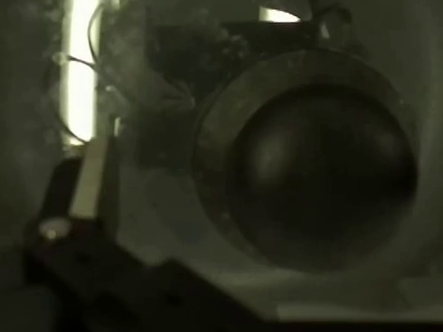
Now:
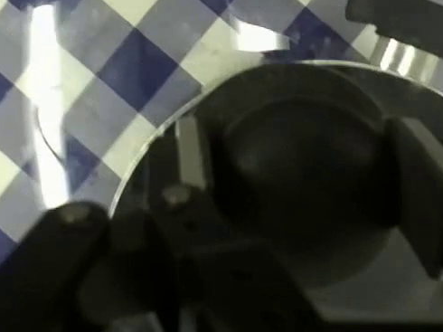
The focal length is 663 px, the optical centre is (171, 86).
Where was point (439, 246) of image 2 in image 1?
on the gripper
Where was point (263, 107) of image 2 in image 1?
moved
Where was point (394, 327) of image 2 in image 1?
on the gripper
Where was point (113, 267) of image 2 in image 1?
on the gripper
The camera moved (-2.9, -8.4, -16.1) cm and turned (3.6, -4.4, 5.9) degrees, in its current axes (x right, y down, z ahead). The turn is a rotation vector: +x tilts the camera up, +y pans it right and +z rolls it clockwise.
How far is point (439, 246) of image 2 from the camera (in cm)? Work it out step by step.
In image 1: it moves with the camera, so can't triangulate
Depth ≈ 13.8 cm
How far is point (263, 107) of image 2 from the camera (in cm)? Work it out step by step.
In image 1: it moved, so can't triangulate
Depth ≈ 15.8 cm
